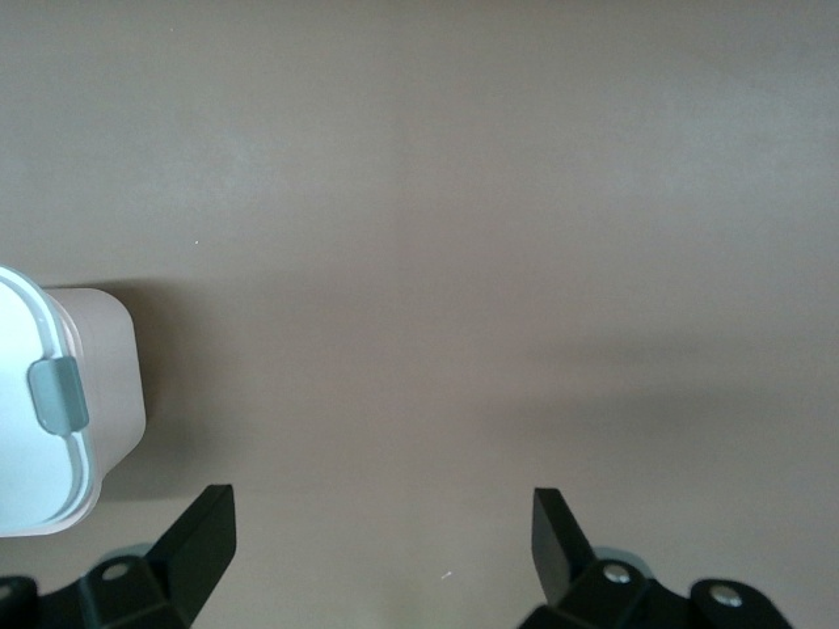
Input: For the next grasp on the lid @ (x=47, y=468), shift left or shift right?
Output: To line up with the lid @ (x=47, y=468), the gripper must shift left.
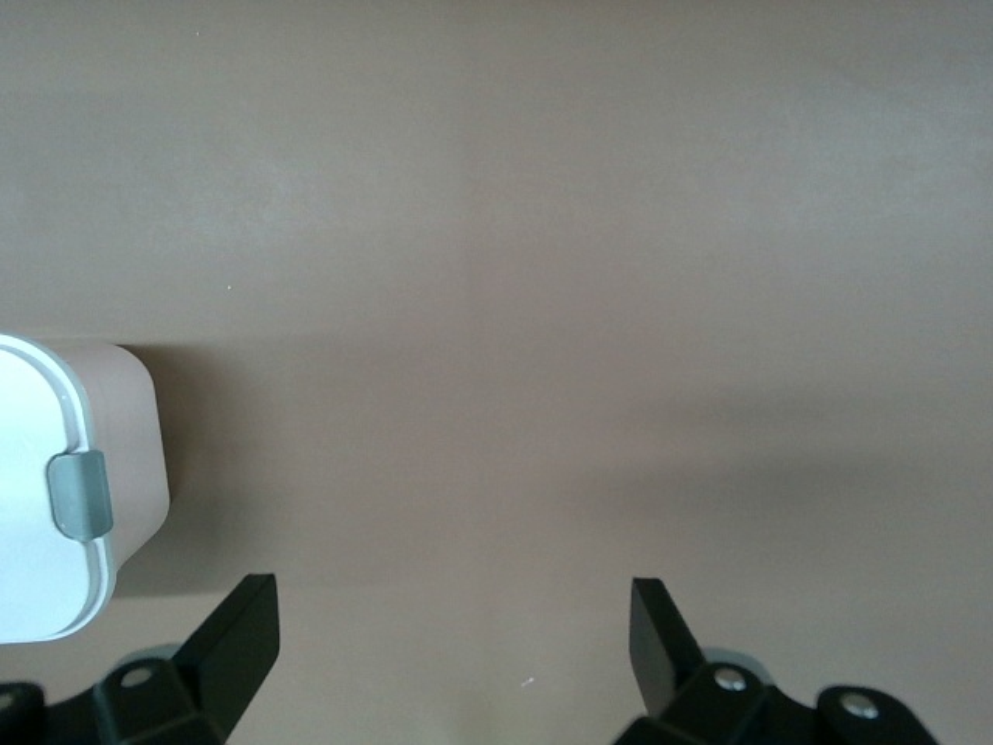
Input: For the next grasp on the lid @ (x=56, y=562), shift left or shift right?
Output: To line up with the lid @ (x=56, y=562), the gripper must shift left.
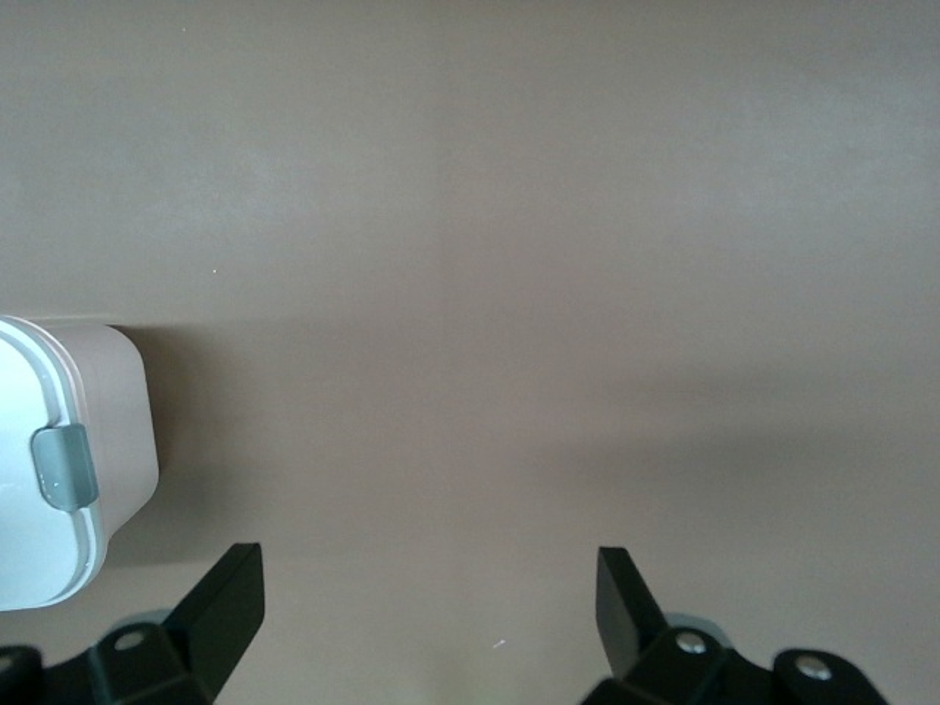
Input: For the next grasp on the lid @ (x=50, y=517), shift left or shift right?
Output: To line up with the lid @ (x=50, y=517), the gripper must shift left.
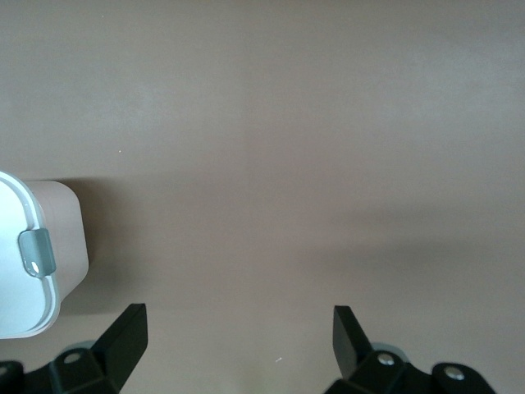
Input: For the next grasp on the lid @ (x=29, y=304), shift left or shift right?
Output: To line up with the lid @ (x=29, y=304), the gripper must shift left.
